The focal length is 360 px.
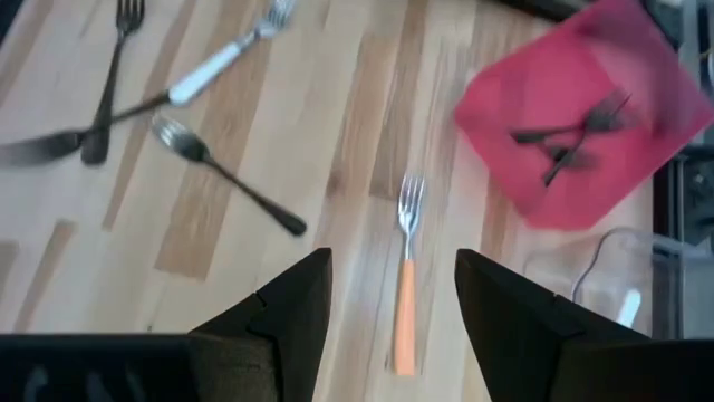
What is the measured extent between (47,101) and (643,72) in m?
0.659

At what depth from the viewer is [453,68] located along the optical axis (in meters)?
0.425

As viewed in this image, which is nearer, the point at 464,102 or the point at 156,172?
the point at 156,172

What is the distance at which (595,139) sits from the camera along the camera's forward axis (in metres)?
0.446

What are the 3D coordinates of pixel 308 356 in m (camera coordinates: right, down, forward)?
(-0.012, 0.034, 0.079)

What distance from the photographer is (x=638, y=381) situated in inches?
1.75

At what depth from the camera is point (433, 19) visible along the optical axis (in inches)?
17.07

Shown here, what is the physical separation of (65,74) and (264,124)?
188 mm

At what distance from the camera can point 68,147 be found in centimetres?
32.3

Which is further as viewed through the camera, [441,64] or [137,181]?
[441,64]

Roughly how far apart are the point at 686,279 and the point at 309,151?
45.4cm

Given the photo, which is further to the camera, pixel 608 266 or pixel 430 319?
pixel 608 266

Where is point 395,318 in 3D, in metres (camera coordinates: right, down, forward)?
(0.033, 0.113, 0.352)

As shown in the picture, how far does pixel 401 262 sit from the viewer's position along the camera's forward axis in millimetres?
365

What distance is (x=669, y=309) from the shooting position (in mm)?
407

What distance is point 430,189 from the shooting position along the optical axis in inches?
15.30

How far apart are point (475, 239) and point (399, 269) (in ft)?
0.301
